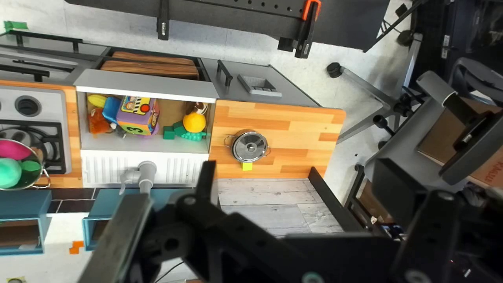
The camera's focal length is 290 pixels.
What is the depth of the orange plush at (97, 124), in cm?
74.2
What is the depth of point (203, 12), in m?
0.719
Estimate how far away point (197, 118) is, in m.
0.763
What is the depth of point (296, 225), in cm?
69.0
